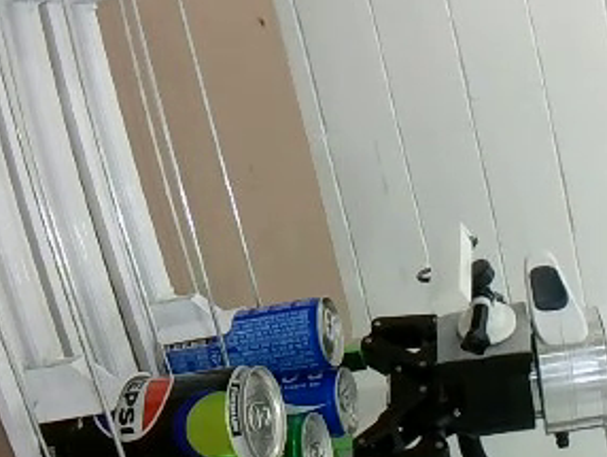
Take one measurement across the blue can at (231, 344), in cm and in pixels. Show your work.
Physical size ≈ 13.3 cm
Edge pixels: (165, 354), (342, 329)
Size in pixels = sqrt((342 - 165)^2 + (354 - 329)^2) = 179 px
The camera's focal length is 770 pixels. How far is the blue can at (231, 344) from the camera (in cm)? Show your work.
Depth = focal length * physical size / size in pixels = 770 * 13.3 / 179 = 57.2 cm
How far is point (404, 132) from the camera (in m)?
1.854
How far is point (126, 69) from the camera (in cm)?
58.0
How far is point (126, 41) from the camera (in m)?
0.582
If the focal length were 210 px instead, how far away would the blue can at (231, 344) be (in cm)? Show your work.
Depth = focal length * physical size / size in pixels = 210 * 13.3 / 179 = 15.6 cm
